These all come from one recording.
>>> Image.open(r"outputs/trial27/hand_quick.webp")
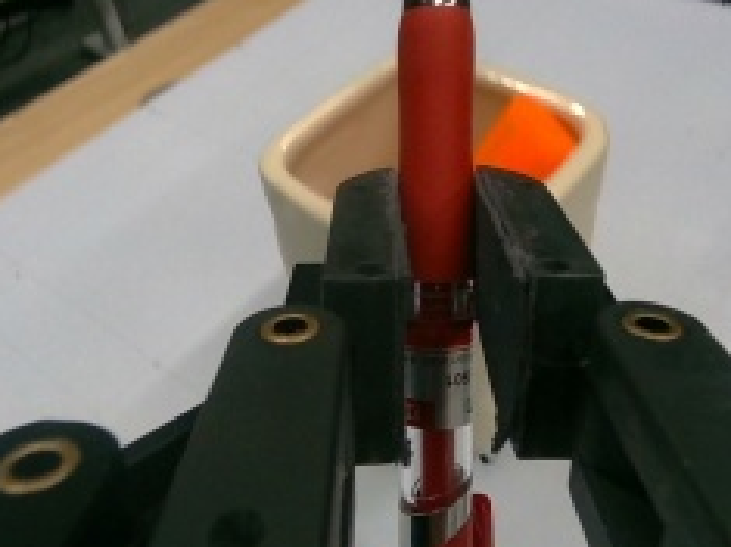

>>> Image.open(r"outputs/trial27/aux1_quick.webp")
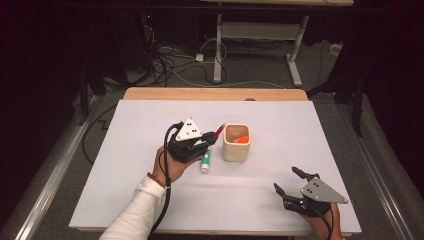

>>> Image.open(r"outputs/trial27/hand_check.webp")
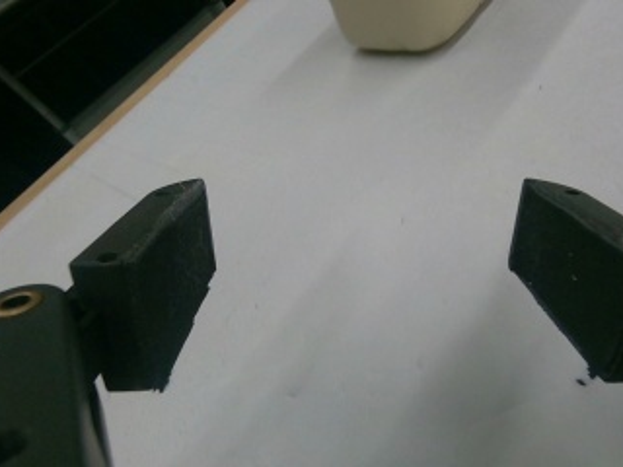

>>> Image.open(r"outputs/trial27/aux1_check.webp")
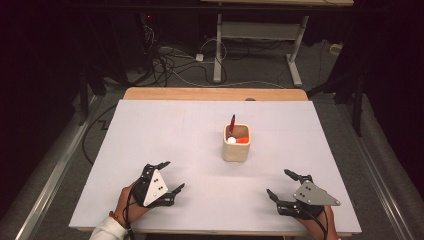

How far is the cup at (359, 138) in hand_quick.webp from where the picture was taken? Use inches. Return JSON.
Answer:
{"result_in": 8.8}
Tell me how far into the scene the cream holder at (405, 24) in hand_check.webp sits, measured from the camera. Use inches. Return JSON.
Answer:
{"result_in": 8.7}
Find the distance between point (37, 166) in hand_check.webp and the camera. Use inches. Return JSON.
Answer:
{"result_in": 57.0}
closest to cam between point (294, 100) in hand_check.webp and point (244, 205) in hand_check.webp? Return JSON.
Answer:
{"result": "point (244, 205) in hand_check.webp"}
